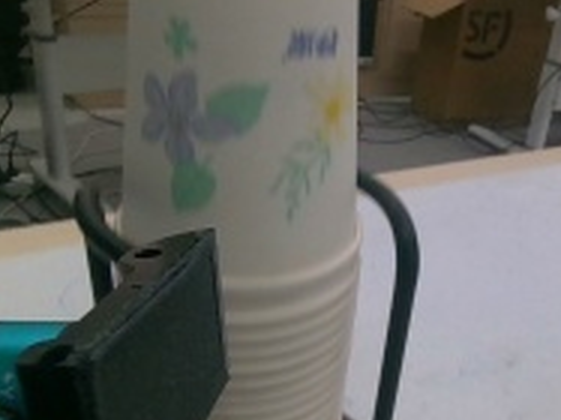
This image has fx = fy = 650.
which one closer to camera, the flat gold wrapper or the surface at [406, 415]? No flat gold wrapper in view, so I can't say.
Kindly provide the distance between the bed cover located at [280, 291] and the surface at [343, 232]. I'd need a view that shows the bed cover, and this one doesn't.
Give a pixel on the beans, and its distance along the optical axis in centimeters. I can't see the beans here.
Where in the image can you see the cardboard box? [484, 43]
Compute the norm of the vector from the surface at [40, 250] to the surface at [454, 139]. The straight-line distance between the surface at [40, 250] and the surface at [454, 139] is 243 centimeters.
The surface at [244, 46] and the surface at [7, 61]: which one is nearer to the camera? The nearer to the camera, of the surface at [244, 46] and the surface at [7, 61], is the surface at [244, 46].
